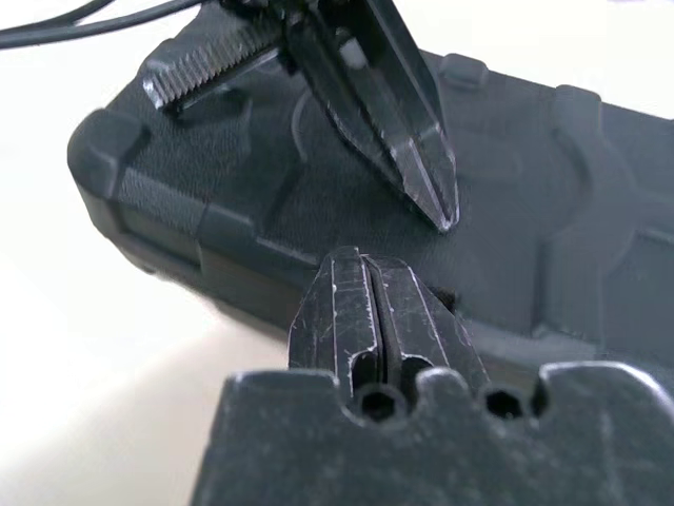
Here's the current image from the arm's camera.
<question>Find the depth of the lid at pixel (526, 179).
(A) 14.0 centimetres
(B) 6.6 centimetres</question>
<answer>A</answer>
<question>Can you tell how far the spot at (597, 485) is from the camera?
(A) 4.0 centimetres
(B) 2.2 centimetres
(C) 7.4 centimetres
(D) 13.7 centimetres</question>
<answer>A</answer>
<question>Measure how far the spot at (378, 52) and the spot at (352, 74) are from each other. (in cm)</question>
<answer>1.0 centimetres</answer>
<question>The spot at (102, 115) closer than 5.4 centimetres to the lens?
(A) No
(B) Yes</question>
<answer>A</answer>
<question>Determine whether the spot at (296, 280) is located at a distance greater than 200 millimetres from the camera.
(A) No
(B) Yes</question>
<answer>A</answer>
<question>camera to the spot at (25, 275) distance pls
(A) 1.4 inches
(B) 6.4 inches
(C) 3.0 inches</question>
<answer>B</answer>
